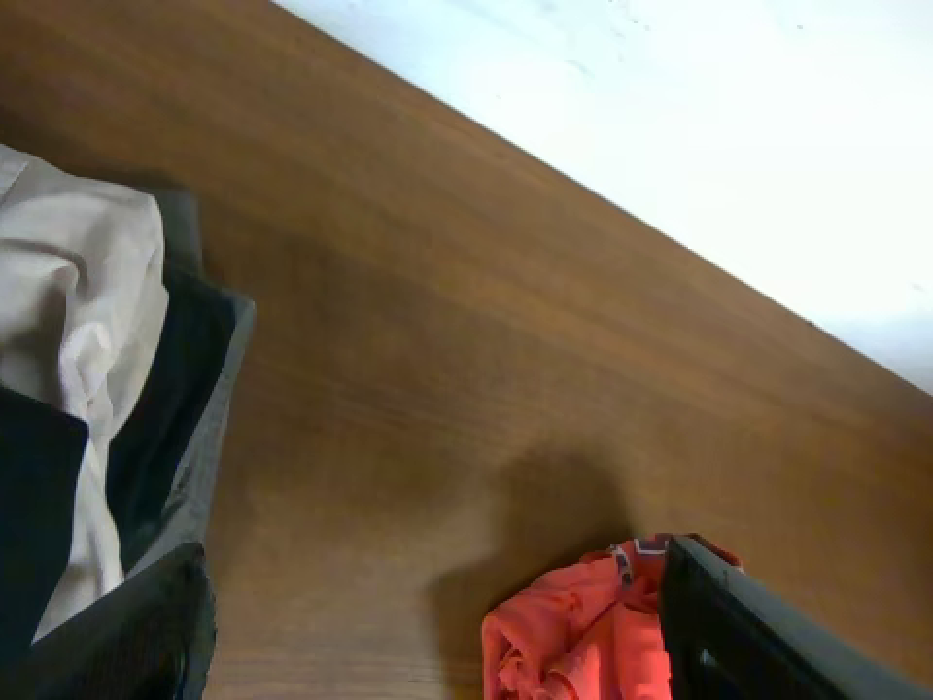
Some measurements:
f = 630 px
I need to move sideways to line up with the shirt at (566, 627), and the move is 7.9 cm to the right.
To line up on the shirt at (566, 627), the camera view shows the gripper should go down.
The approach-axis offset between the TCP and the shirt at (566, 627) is 21.1 cm.
